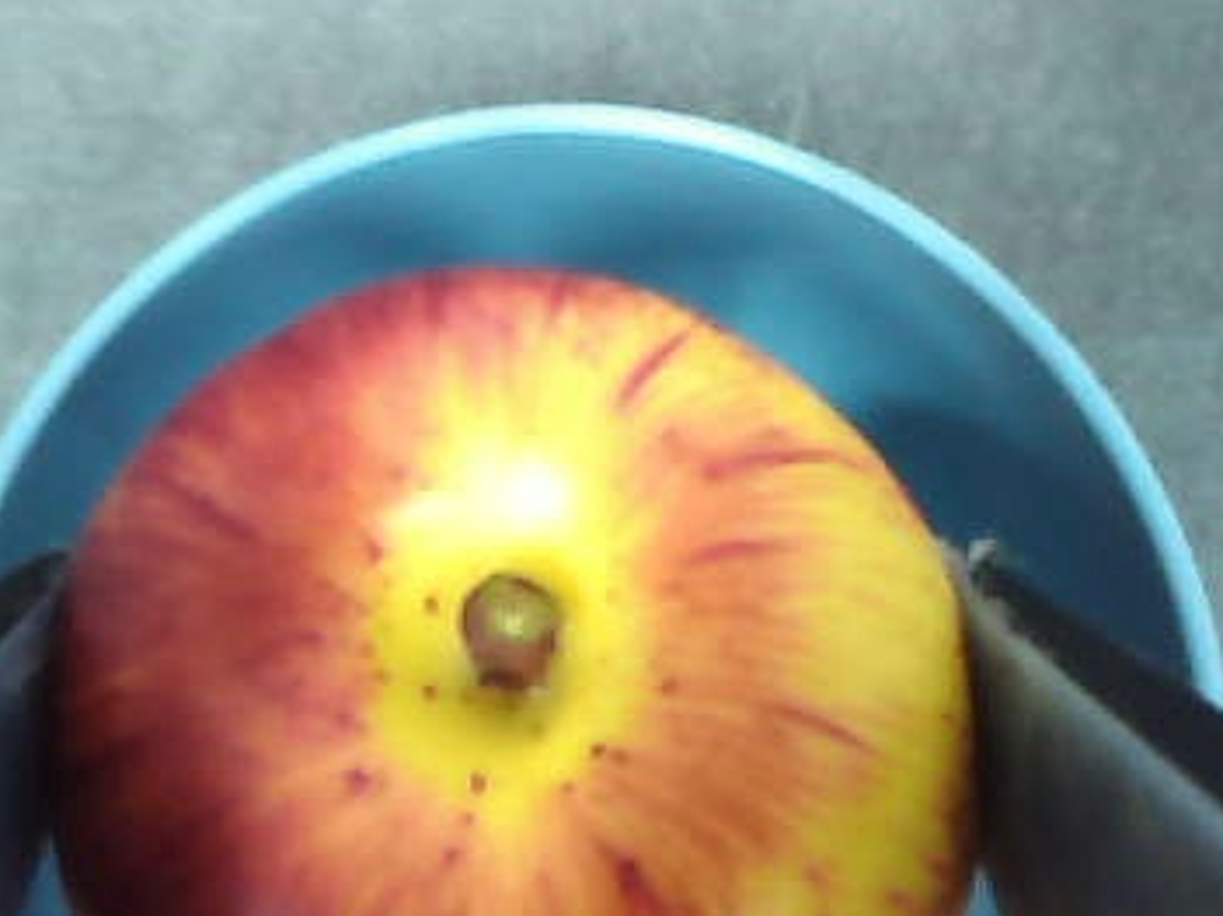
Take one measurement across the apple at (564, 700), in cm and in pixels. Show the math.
Actual size ~ 6.5 cm
Opposite edges: (57, 700), (966, 700)
Size in the image = 966 - 57 = 909 px
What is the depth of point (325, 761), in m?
0.100
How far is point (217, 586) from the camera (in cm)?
10.7
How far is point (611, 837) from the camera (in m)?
0.098
